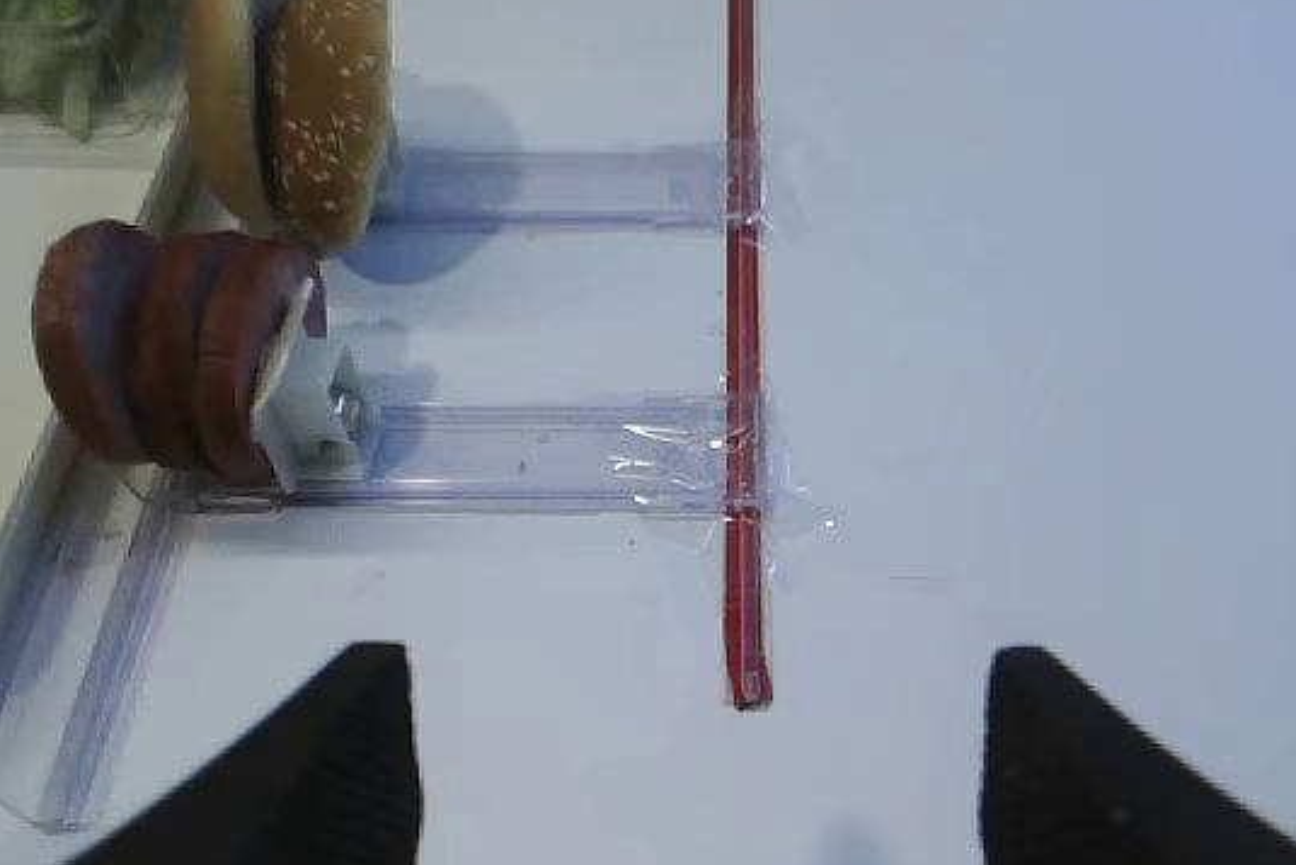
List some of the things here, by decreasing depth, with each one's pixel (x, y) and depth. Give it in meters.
- clear plastic rail: [686, 187], 0.418 m
- brown burger patty: [248, 304], 0.303 m
- brown burger patty: [173, 301], 0.301 m
- brown burger patty: [90, 282], 0.300 m

